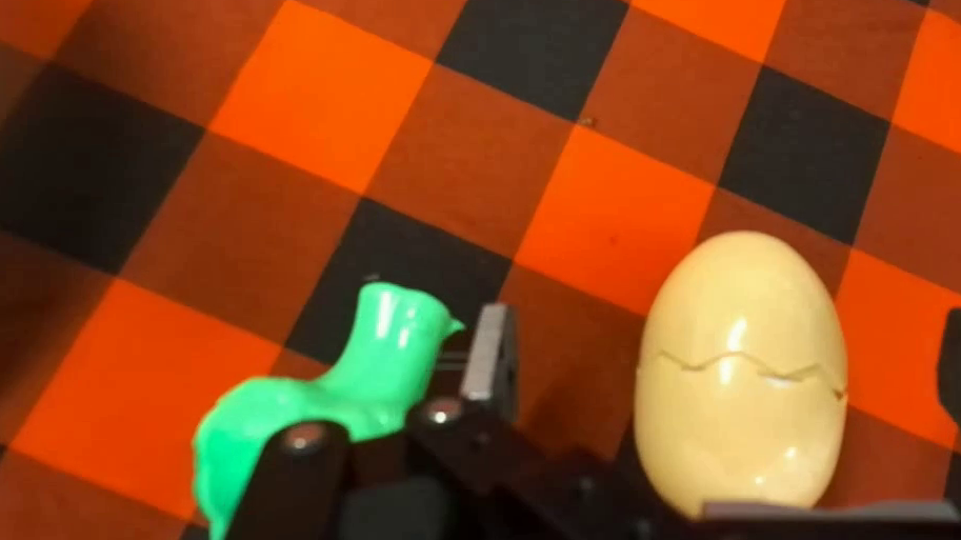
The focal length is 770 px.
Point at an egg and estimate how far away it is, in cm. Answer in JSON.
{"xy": [742, 371], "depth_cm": 15.5}
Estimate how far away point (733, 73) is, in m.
0.22
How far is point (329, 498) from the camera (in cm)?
9.6
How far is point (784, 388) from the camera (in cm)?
15.4
